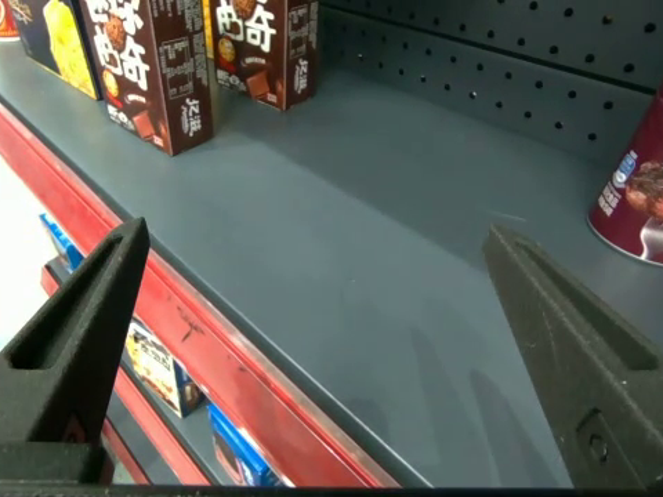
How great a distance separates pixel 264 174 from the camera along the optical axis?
350 millimetres

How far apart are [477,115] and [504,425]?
291 mm

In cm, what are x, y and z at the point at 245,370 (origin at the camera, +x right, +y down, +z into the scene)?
(-4.8, 6.6, 24.1)

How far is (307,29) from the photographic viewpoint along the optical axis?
1.347 feet

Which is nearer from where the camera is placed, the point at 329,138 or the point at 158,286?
the point at 158,286

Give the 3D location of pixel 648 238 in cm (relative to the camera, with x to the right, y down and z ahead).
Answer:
(19.0, -0.6, 29.3)

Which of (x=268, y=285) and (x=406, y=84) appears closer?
(x=268, y=285)

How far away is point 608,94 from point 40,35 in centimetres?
51.9

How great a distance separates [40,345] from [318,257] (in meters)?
0.212

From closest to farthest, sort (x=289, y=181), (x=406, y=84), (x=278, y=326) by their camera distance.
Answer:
(x=278, y=326) < (x=289, y=181) < (x=406, y=84)

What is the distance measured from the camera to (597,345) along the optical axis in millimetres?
89

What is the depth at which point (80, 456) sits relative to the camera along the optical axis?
0.060m

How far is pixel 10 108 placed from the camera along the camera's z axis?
1.343ft

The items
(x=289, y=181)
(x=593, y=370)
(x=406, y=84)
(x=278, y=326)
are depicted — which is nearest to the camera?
(x=593, y=370)

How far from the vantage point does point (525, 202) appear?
0.343m

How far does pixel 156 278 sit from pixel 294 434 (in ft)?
0.435

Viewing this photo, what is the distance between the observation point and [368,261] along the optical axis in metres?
0.288

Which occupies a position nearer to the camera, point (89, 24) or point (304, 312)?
point (304, 312)

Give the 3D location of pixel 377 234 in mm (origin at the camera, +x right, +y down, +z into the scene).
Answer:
(29, -10, 307)

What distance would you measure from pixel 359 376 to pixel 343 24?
37.1cm

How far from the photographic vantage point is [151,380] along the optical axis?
0.611 metres

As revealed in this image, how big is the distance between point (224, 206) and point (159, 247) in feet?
0.184

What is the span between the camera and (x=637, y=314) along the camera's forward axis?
272mm
